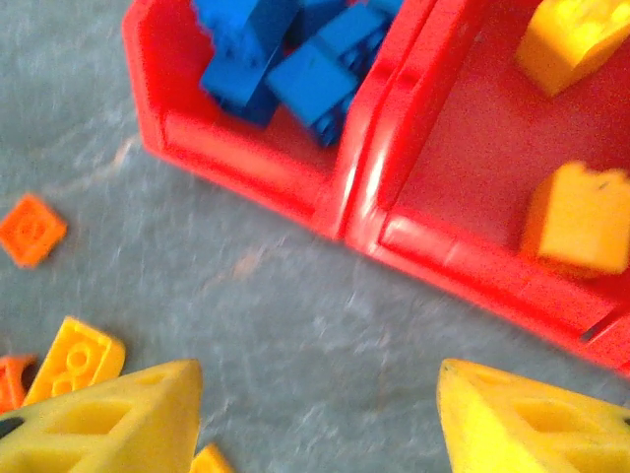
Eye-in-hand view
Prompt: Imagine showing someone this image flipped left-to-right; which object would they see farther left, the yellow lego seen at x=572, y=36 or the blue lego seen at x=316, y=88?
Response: the yellow lego

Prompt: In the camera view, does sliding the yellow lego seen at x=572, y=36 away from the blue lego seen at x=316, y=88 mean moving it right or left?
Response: right

